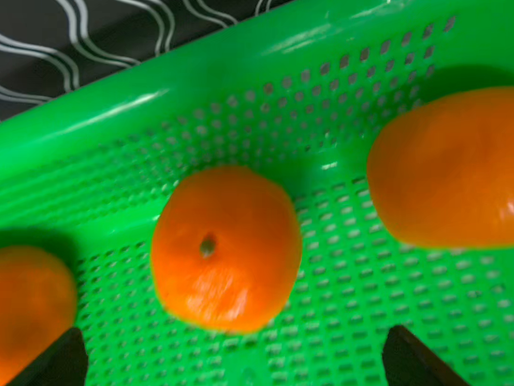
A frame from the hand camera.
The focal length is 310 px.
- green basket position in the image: (142, 107)
